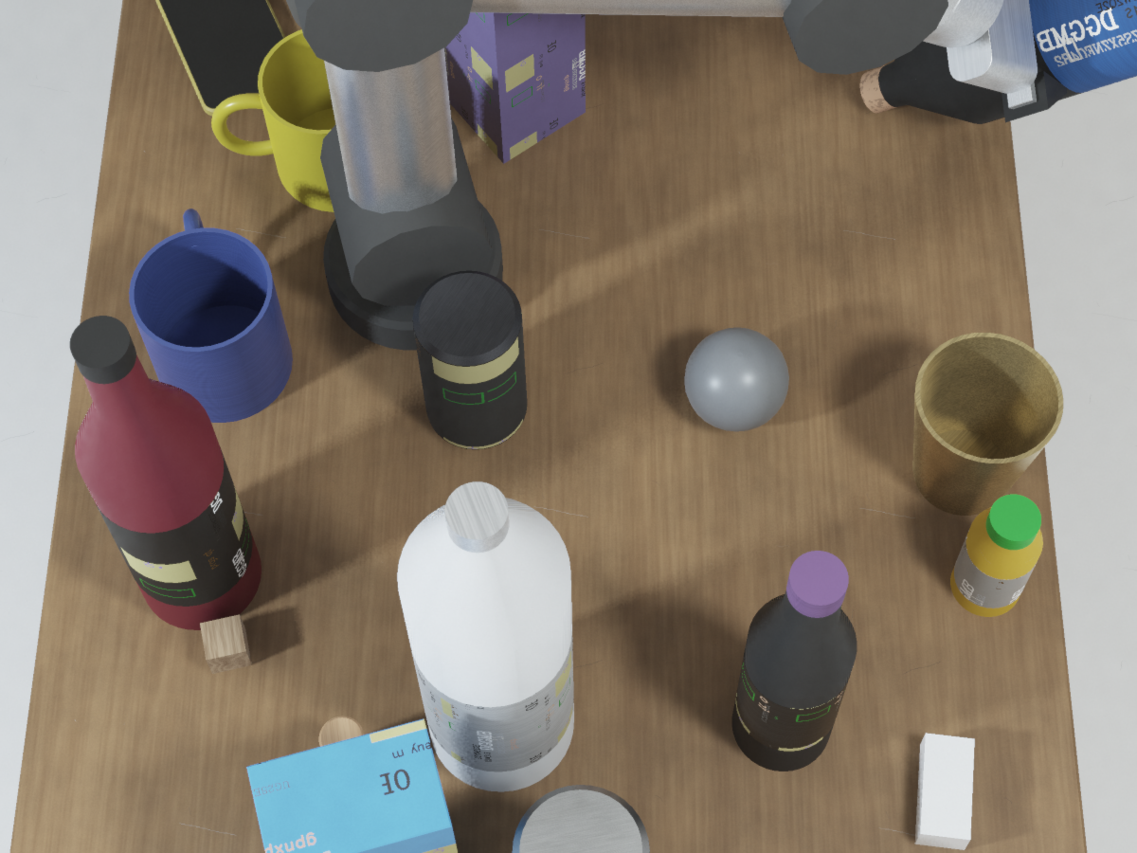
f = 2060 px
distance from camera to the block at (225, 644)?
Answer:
4.1 feet
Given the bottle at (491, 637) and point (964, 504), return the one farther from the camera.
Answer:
point (964, 504)
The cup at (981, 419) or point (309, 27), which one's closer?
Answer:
point (309, 27)
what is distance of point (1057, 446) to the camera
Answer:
6.7 feet
